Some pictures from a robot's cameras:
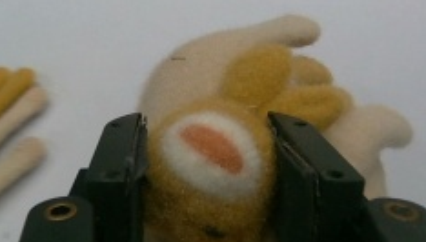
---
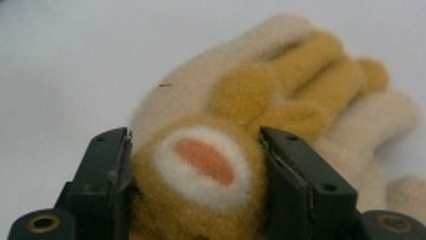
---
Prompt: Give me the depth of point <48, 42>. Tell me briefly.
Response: Roughly 9.0 inches from the viewpoint.

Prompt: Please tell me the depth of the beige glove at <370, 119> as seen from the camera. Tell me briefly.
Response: Close to 6.0 inches.

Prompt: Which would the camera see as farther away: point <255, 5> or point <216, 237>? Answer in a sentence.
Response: Point <255, 5> lies farther out.

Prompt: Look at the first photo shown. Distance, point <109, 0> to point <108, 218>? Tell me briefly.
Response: Best guess: 11.9 inches.

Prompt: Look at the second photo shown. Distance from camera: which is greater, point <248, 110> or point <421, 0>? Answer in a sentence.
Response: My answer is point <421, 0>.

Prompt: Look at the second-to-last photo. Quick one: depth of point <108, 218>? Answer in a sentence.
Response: Point <108, 218> sits about 2.8 inches away.

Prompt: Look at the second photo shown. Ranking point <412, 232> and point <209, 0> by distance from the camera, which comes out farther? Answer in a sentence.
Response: I'd go with point <209, 0>.

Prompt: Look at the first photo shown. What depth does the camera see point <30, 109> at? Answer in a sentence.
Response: It's roughly 10.1 inches from the lens.

